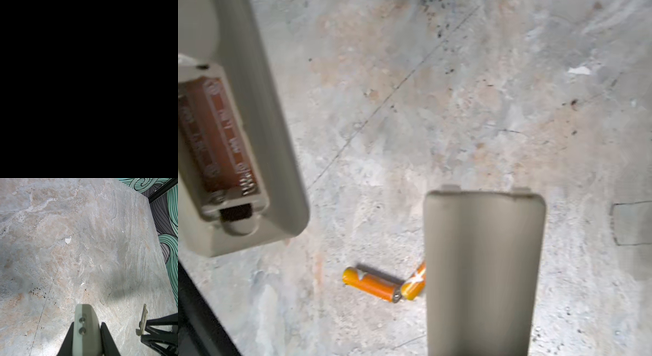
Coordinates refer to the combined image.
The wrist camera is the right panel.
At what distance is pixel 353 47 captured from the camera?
11.08 inches

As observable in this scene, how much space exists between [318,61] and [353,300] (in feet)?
0.558

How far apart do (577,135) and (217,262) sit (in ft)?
1.030

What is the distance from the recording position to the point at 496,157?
0.674 feet

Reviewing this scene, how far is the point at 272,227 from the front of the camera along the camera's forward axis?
16.7 cm

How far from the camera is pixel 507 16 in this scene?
210 mm

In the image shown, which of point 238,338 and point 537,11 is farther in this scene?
point 238,338

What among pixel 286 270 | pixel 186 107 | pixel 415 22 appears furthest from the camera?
pixel 286 270

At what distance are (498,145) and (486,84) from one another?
3.6 centimetres

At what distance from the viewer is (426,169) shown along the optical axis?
23.3cm

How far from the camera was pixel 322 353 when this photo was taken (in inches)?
10.57

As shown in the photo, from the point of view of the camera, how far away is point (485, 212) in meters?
0.072

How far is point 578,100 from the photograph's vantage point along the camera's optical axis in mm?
181

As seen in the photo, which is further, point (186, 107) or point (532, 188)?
point (532, 188)

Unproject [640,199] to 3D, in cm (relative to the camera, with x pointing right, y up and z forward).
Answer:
(10.6, -1.0, 15.9)

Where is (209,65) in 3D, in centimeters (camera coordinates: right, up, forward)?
(-6.5, 3.5, 13.3)

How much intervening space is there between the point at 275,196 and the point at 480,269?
0.109 metres
